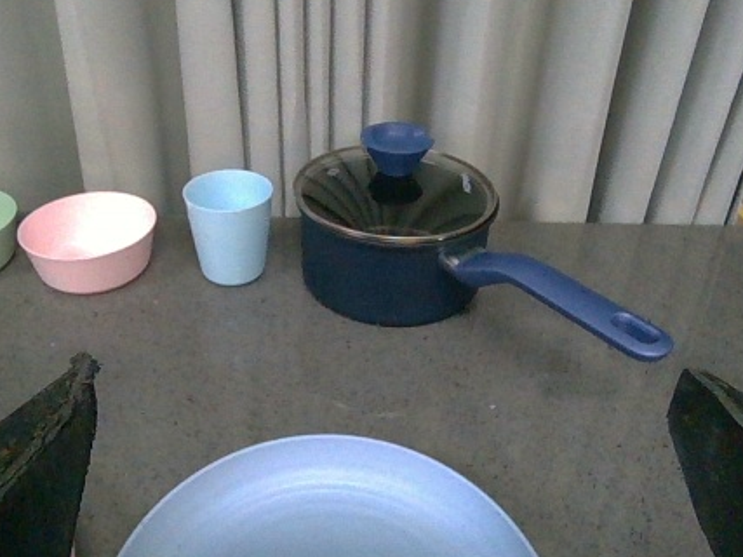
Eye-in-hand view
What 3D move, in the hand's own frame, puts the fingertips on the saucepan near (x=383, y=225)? 40 millimetres right; 197 millimetres down; 397 millimetres forward
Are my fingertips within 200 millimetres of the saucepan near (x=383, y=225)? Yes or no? no
